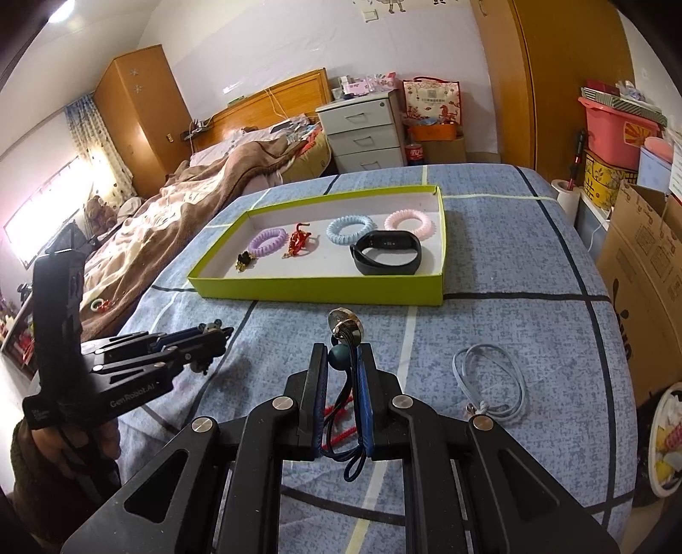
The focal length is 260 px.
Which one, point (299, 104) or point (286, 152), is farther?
point (299, 104)

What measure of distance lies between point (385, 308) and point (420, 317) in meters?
0.029

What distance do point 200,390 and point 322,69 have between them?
1836 millimetres

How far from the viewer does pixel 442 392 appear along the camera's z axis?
0.474 ft

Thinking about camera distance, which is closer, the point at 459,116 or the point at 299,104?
the point at 459,116

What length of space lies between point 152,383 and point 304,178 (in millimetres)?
1198

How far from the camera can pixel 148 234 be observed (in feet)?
2.439

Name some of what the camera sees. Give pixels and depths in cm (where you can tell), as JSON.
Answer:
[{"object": "pale blue cord", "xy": [494, 383]}, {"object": "dark cord", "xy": [356, 404]}, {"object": "teal bead", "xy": [338, 357], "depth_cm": 11.0}, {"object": "round metal pendant", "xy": [346, 324], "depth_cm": 12.4}]

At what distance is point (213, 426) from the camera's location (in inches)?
2.37

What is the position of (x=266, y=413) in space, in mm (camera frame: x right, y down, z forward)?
(-21, 37, 68)

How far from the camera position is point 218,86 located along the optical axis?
5.126 feet

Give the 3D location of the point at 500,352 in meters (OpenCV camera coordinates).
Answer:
(0.108, 0.044, 0.148)

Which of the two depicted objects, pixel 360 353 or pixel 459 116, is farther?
pixel 459 116

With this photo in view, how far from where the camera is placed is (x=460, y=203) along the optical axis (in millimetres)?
281

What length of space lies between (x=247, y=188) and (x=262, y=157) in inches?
12.69

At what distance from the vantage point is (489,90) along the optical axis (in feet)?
3.536

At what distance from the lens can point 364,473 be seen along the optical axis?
12.1 centimetres

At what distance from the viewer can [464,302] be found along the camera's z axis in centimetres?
18.5
